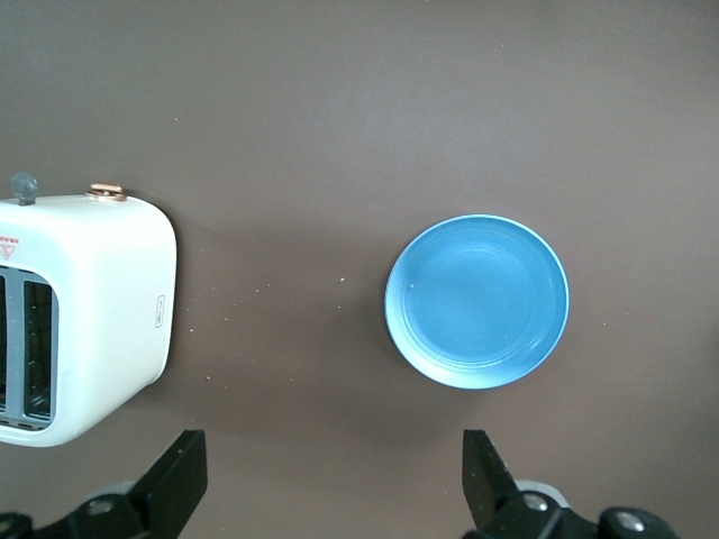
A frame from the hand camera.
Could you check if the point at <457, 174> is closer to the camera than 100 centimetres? yes
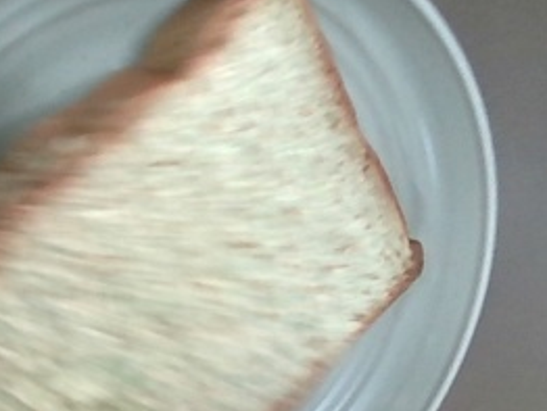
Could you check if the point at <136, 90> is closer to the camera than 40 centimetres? yes
